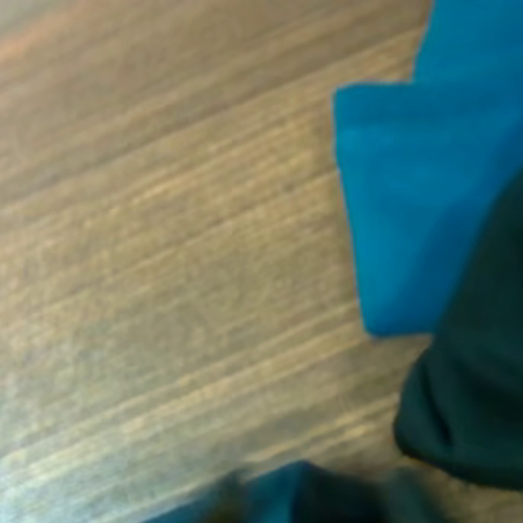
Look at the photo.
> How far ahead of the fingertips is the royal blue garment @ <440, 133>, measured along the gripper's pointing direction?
8.1 cm more.
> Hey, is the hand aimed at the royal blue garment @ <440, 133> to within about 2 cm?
no
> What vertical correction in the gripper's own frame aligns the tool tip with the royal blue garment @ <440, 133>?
It's 5.0 cm up.
